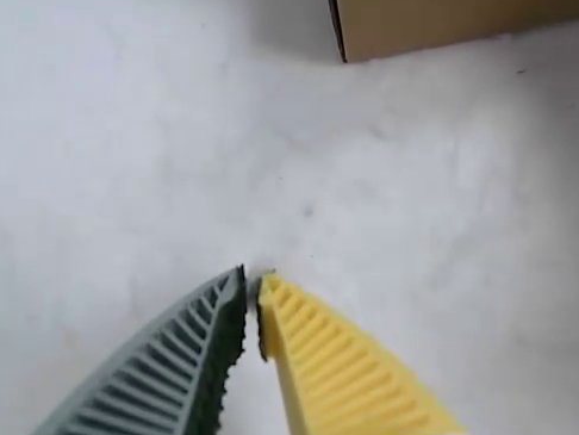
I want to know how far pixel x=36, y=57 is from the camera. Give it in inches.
9.8 in
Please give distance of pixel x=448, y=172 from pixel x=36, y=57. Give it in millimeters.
194 mm
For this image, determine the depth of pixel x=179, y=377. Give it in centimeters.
10.0 cm
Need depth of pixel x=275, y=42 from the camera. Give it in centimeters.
22.4 cm
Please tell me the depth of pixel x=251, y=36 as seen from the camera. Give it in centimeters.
22.8 cm
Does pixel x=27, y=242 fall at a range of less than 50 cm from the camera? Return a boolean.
True
